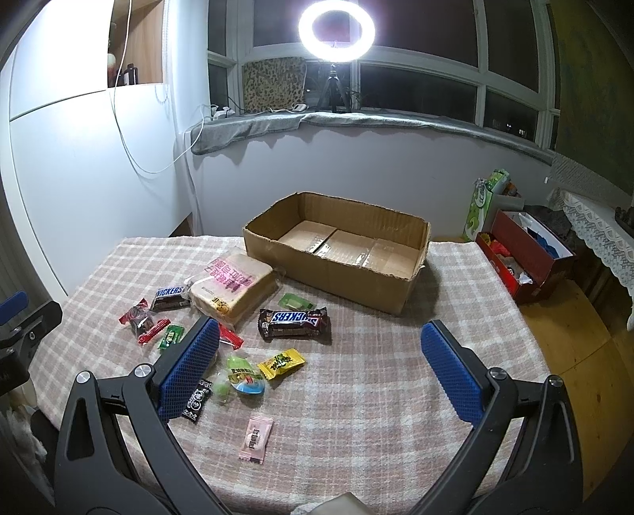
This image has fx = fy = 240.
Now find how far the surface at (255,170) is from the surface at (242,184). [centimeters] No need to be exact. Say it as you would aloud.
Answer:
seven centimetres
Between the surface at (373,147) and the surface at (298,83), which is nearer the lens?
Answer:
the surface at (373,147)
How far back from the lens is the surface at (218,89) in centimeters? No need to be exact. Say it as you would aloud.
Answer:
one hundred nine centimetres
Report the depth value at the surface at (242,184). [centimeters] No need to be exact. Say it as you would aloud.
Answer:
eighty-one centimetres
